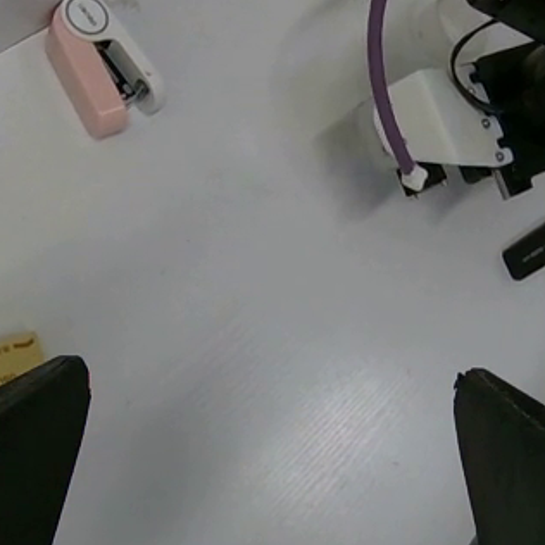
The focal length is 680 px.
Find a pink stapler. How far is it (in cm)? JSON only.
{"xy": [106, 71], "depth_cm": 33.7}
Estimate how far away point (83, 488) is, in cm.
31.8
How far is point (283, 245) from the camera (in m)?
0.398
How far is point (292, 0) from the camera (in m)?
0.435
